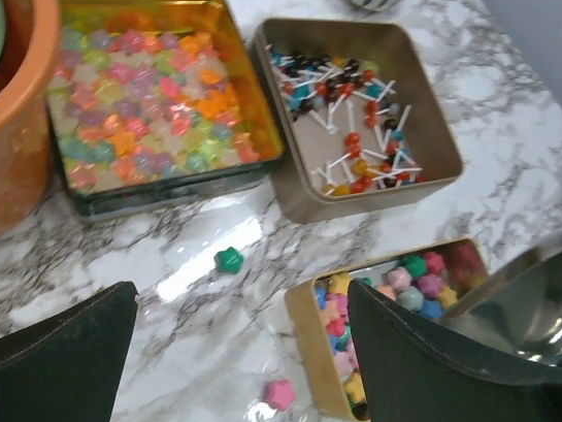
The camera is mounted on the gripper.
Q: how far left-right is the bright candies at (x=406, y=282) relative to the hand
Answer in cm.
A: 15.2 cm right.
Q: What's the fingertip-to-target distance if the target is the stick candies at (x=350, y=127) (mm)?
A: 339 mm.
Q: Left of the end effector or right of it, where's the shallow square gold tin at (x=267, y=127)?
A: Right.
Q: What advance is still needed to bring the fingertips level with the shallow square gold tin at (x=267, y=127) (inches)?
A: 8.7 in.
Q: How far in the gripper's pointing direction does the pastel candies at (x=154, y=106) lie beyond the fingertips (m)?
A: 0.234 m.
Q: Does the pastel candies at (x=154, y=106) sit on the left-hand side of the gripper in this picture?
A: Yes.
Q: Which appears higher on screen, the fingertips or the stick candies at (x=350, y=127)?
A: The stick candies at (x=350, y=127).
